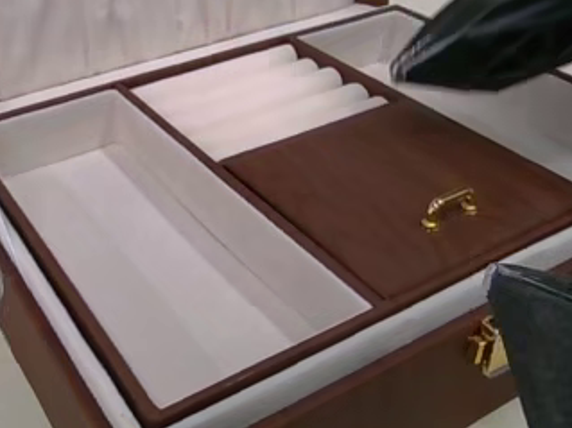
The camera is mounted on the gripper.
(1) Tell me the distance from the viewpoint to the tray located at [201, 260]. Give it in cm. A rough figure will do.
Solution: 23 cm
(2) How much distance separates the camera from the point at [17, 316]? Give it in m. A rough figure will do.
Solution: 0.19 m
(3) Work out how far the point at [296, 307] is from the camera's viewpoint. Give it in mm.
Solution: 202 mm
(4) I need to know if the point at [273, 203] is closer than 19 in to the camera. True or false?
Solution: True
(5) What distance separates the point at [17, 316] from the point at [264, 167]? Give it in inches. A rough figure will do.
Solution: 3 in
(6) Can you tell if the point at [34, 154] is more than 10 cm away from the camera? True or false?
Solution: True
